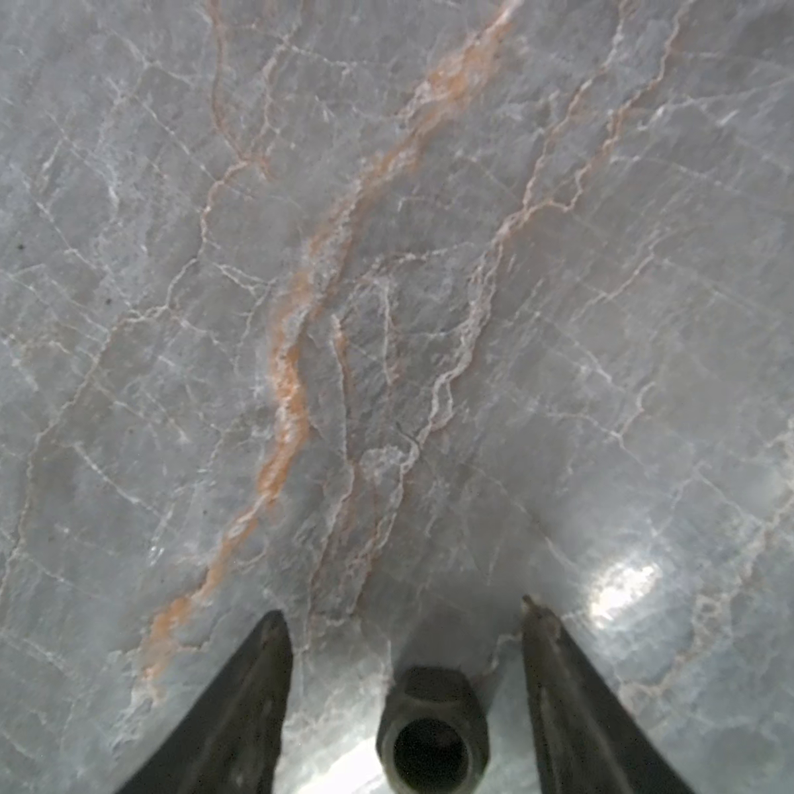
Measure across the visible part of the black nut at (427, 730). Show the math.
Physical size: about 2.2 cm
Edge pixels: (378, 730), (487, 730)
Size in pixels = 487 - 378 = 109 px
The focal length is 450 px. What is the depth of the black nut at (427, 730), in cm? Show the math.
Depth = focal length * physical size / size in pixels = 450 * 2.2 / 109 = 9.1 cm
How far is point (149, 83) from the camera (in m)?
0.11
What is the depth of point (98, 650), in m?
0.11
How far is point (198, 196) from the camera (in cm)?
10.6
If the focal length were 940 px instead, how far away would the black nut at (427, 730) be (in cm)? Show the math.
Depth = focal length * physical size / size in pixels = 940 * 2.2 / 109 = 19.0 cm
